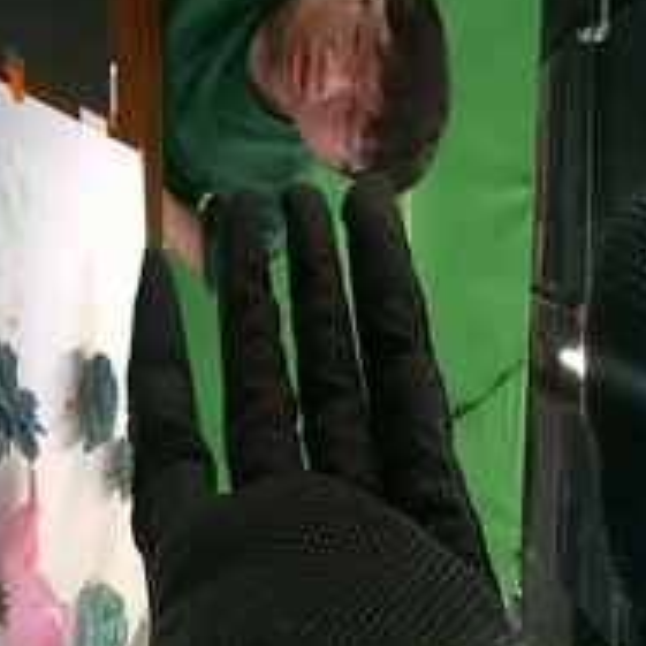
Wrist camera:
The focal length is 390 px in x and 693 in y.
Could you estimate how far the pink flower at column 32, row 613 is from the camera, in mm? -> ~231 mm
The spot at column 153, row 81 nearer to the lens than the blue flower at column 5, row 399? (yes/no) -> No
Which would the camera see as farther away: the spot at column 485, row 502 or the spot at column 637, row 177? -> The spot at column 637, row 177
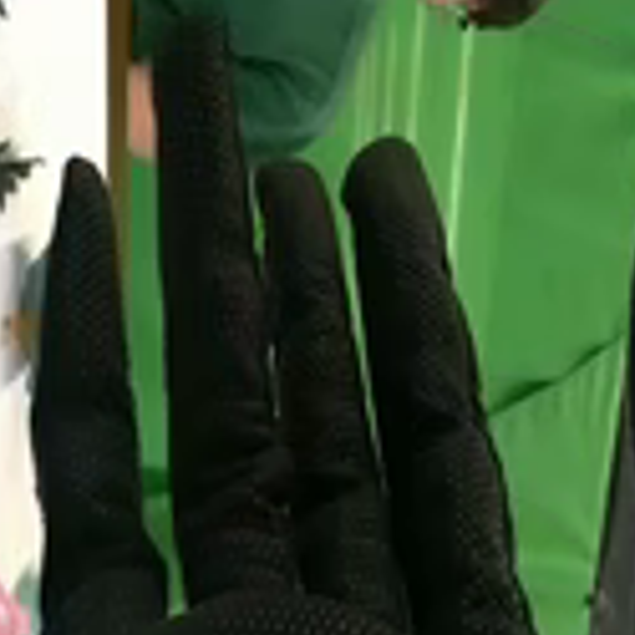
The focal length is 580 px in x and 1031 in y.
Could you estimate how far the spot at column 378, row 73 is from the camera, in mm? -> ~1543 mm
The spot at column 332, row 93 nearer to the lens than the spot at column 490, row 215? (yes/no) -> Yes
